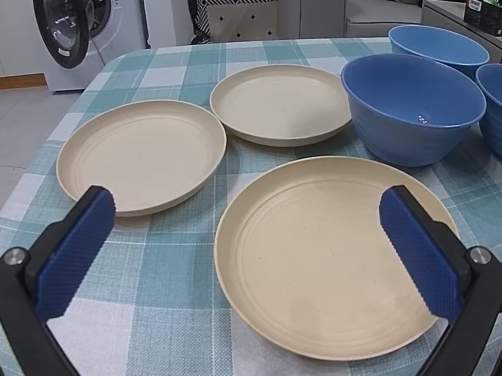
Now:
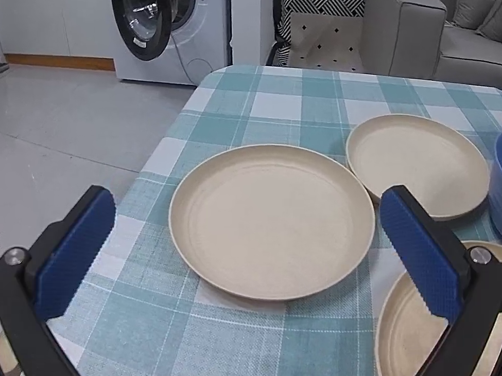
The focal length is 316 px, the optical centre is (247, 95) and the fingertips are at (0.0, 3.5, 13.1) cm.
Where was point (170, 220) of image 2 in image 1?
[57, 170]
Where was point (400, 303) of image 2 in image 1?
[248, 214]
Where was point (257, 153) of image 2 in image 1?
[133, 110]
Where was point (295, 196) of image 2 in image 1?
[164, 139]
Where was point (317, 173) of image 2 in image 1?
[183, 118]
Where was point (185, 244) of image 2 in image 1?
[71, 186]
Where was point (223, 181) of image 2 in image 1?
[106, 136]
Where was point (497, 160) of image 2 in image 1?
[344, 83]
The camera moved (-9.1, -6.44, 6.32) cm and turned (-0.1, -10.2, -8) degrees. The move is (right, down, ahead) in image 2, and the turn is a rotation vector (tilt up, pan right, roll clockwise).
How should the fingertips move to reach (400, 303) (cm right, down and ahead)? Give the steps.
In image 1: (248, 214)
Lens distortion: too large to triangulate
Estimated depth ≈ 19.3 cm
Right of the camera ≈ 12.4 cm
Down from the camera ≈ 17.0 cm
From the fingertips = (right, down, depth) - fingertips = (12.4, 17.0, 19.3) - (0.0, 3.5, 13.1) = (12.4, 13.5, 6.2) cm
Is that point where the fingertips would close? no
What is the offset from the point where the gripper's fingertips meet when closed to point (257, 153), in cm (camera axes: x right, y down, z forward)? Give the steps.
In image 1: (133, 110)
Lens distortion: too large to triangulate
Estimated depth ≈ 36.5 cm
Right of the camera = (x - centre x) × depth / focal length = (257 - 247) × 36.5 / 316 = 1.2 cm
Down from the camera = (y - centre y) × depth / focal length = (153 - 95) × 36.5 / 316 = 6.7 cm
From the fingertips = (right, down, depth) - fingertips = (1.2, 6.7, 36.5) - (0.0, 3.5, 13.1) = (1.2, 3.2, 23.4) cm
Is that point where the fingertips would close? no
